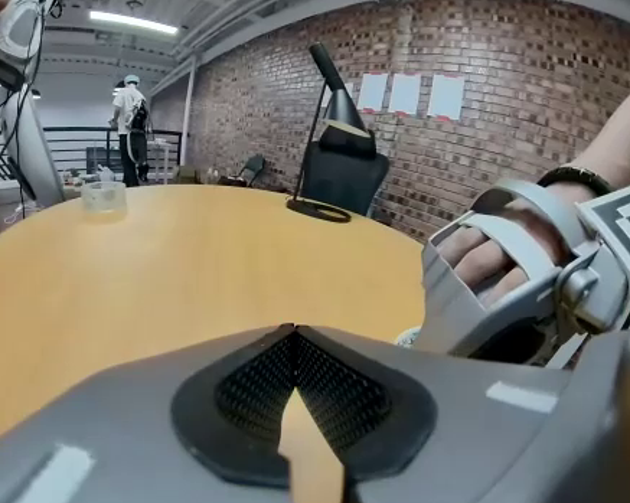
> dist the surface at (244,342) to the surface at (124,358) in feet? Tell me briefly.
Somewhere around 0.5 ft.
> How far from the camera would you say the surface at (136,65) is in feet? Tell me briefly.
About 9.3 ft from the camera.
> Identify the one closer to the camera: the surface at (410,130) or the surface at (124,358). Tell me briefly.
Should be the surface at (124,358).
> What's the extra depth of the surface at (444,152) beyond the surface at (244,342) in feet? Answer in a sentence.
That's about 3.8 ft.
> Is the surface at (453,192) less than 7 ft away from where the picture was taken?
yes
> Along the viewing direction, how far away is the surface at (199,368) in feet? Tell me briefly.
Somewhere near 0.2 ft.
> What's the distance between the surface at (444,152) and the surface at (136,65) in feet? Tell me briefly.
Around 20.2 ft, point to point.
